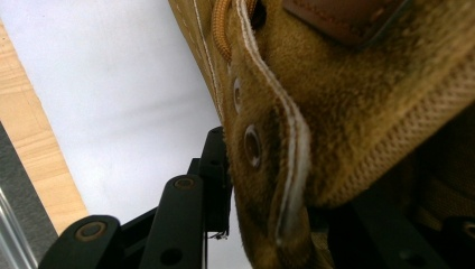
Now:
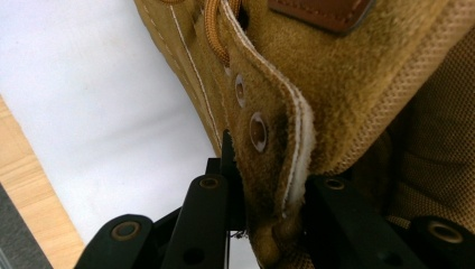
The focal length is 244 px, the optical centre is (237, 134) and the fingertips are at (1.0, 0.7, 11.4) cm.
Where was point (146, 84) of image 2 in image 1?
[167, 70]
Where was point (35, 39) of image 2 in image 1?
[61, 15]
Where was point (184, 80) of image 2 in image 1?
[204, 70]
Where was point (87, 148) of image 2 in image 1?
[103, 129]
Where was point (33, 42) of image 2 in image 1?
[59, 17]
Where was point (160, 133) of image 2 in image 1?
[173, 118]
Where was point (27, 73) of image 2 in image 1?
[51, 48]
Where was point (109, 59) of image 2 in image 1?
[133, 42]
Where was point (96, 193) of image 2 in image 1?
[109, 175]
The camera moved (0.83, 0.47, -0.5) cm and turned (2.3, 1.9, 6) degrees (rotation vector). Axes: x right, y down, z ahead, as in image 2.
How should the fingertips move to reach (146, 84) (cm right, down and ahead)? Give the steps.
Same point in image 1: (167, 70)
Lens distortion: small
Without the rotation = (167, 70) rotated by (-2.3, -1.9, -6) degrees = (153, 88)
Parallax in x = 153 − 146 = 7 px, too small to triangulate
Depth by eye ≈ 18.7 cm
Right of the camera = (x − centre x) × depth / focal length = (146 − 237) × 18.7 / 244 = -7.0 cm
Down from the camera = (y − centre y) × depth / focal length = (84 − 134) × 18.7 / 244 = -3.8 cm
Offset = (right, down, depth) − fingertips = (-7.0, -3.8, 18.7) − (1.0, 0.7, 11.4) = (-8.0, -4.5, 7.3) cm
Between the fingers? no
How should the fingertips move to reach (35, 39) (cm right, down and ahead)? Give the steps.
Same point in image 1: (61, 15)
Lens distortion: small
Without the rotation = (61, 15) rotated by (-2.3, -1.9, -6) degrees = (40, 43)
Parallax in x = 40 − 35 = 5 px, too small to triangulate
Depth by eye ≈ 17.4 cm
Right of the camera ≈ -14.6 cm
Down from the camera ≈ -6.8 cm
Offset = (right, down, depth) − fingertips = (-14.6, -6.8, 17.4) − (1.0, 0.7, 11.4) = (-15.6, -7.5, 6.0) cm
Between the fingers? no
